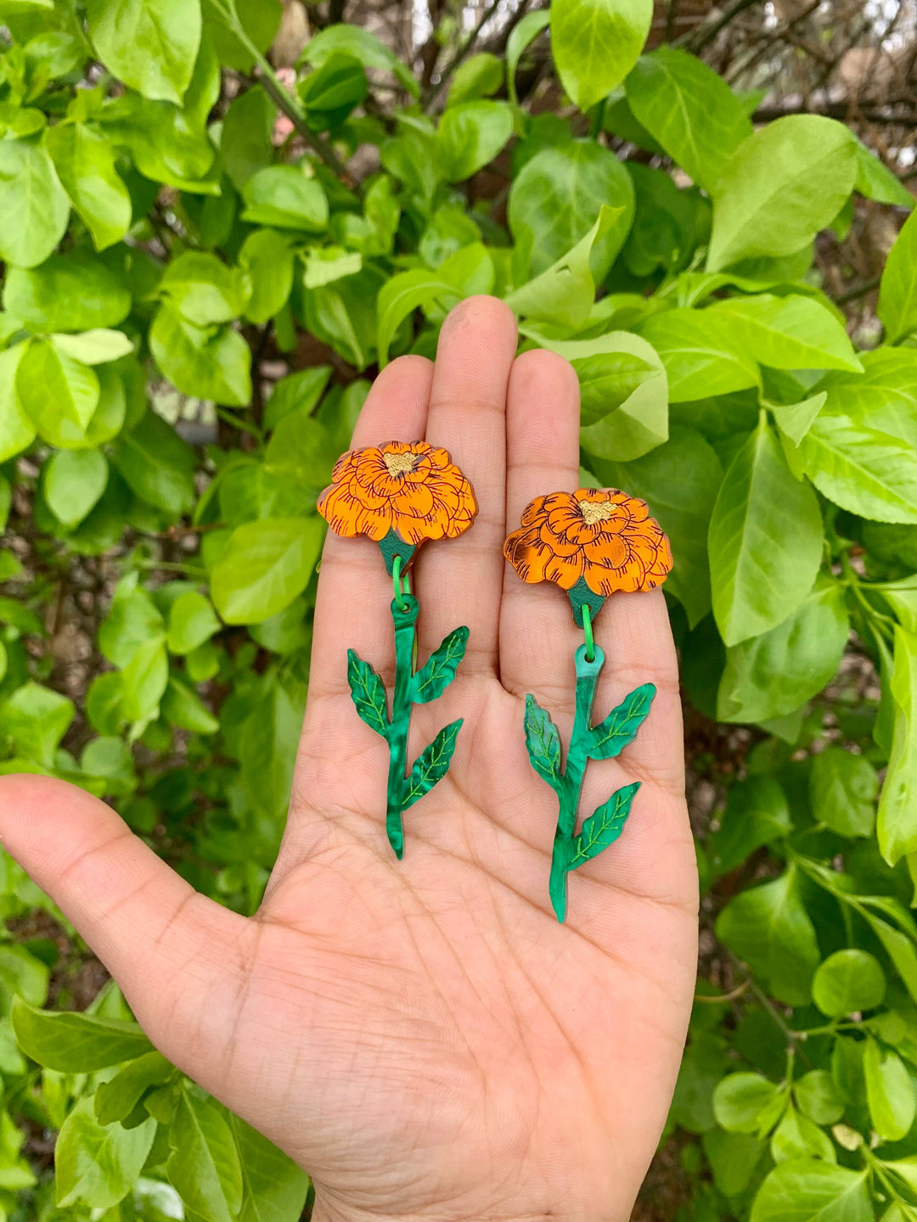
Quick check: width of the green stem charm near (x=402, y=708)? 2.1 cm
The orange flower charm near (x=589, y=543), length end to end? 3.2 cm
How far off is the orange flower charm near (x=589, y=543) from whoever took this picture? 21.6 cm
I'd like the real length of the flower stem near (x=572, y=775), please. 5.3 cm
